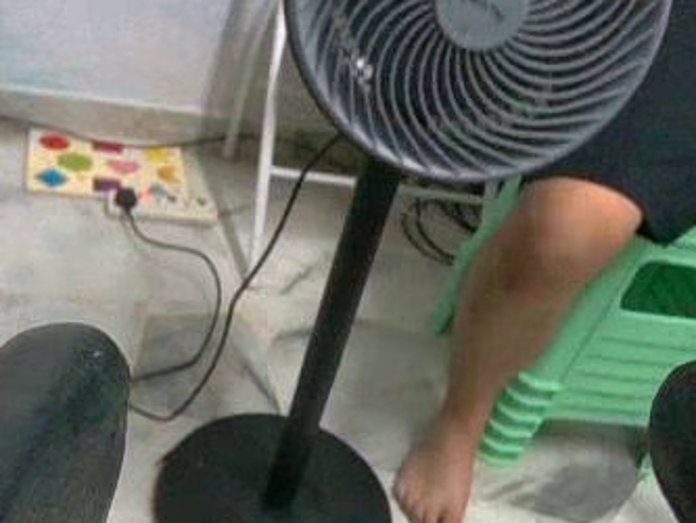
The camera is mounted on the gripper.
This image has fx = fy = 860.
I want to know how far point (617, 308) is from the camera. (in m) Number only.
1.058

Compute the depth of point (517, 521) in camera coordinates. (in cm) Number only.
111.6

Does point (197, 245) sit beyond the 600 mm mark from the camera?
yes

